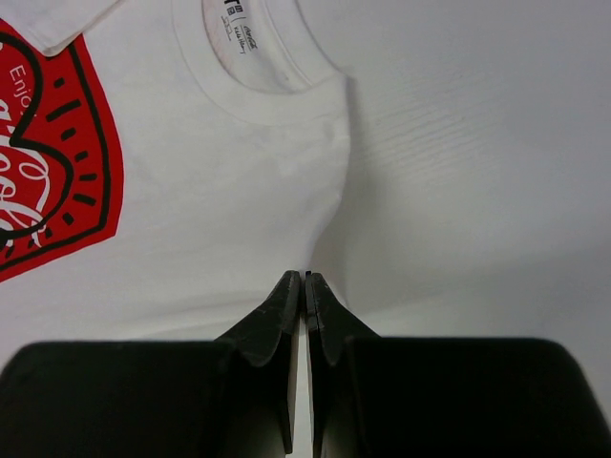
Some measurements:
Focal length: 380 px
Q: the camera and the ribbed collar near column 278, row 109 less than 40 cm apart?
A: yes
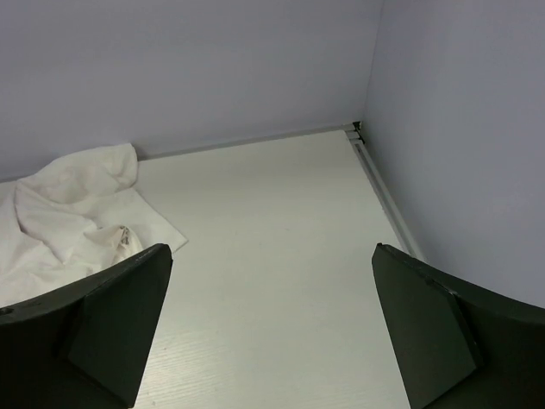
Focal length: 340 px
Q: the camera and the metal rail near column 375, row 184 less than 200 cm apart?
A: yes
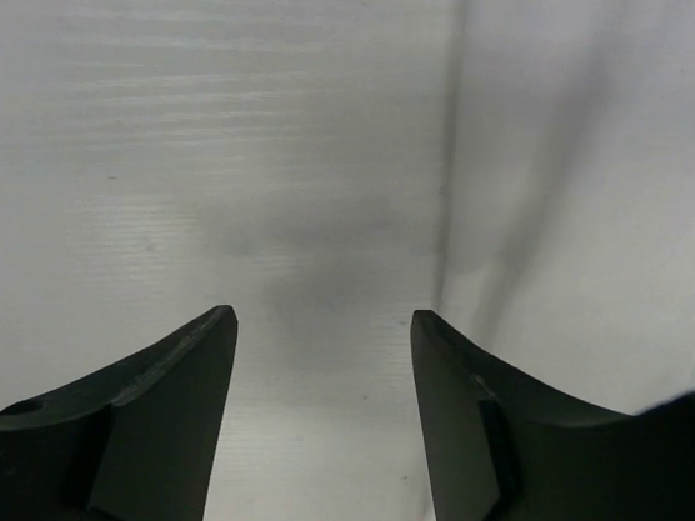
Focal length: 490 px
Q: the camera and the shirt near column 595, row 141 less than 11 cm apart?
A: no
